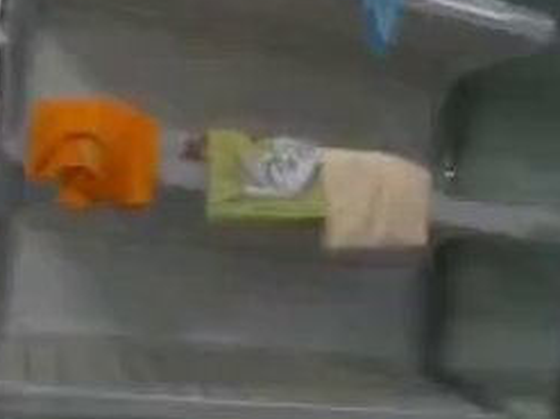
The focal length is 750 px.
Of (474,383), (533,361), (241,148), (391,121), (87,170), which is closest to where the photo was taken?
(87,170)

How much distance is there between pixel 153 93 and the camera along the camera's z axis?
4.960 feet

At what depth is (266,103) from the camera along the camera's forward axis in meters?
1.585

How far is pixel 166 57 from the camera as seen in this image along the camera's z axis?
151.8 centimetres

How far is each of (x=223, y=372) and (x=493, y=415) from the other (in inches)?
19.40

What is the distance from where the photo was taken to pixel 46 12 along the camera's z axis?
144.6 cm

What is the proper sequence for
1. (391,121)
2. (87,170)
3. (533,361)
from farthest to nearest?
(391,121) > (533,361) > (87,170)

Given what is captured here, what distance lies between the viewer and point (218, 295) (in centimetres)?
153.3

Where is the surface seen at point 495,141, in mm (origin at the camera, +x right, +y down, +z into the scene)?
(426, -131, 1538)

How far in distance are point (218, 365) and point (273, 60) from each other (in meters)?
0.642

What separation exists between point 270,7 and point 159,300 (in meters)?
0.595

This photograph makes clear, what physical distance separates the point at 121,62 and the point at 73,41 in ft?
0.316

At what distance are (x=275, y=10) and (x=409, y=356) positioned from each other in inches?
31.07

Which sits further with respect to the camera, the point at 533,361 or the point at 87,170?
the point at 533,361

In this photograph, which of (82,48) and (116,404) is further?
(82,48)

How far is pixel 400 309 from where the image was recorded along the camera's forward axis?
1660mm

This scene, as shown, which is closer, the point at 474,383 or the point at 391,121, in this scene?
the point at 474,383

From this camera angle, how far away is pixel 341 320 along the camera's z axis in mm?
1619

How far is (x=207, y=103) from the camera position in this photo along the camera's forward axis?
5.073 feet

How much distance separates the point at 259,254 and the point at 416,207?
0.417 metres

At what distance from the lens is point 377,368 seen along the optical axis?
5.067 feet

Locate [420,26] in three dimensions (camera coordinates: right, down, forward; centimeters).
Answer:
(24.8, -32.2, 139.5)

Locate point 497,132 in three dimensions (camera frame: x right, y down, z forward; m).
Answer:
(0.432, -0.149, 1.545)
